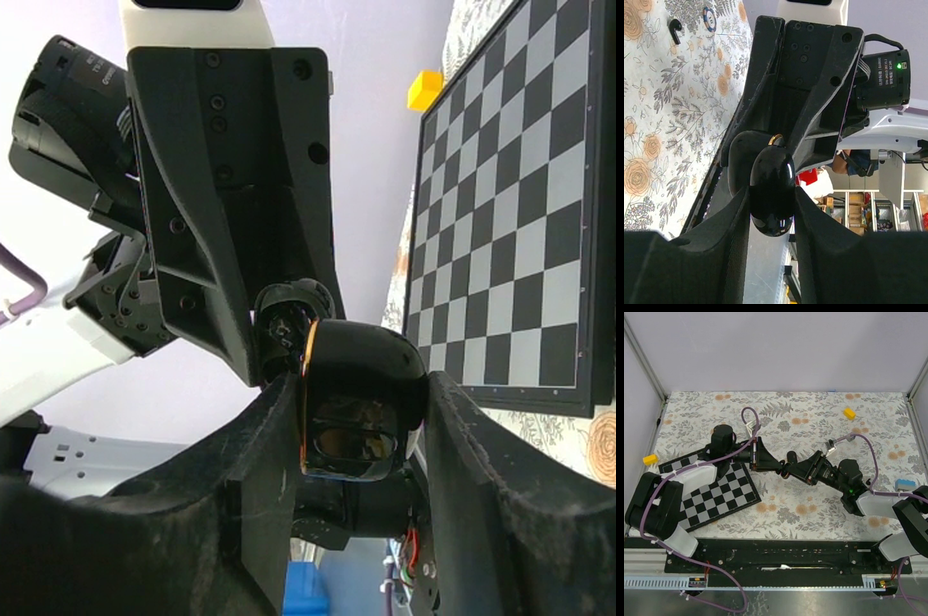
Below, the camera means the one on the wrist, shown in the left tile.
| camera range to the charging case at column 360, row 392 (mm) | 132 |
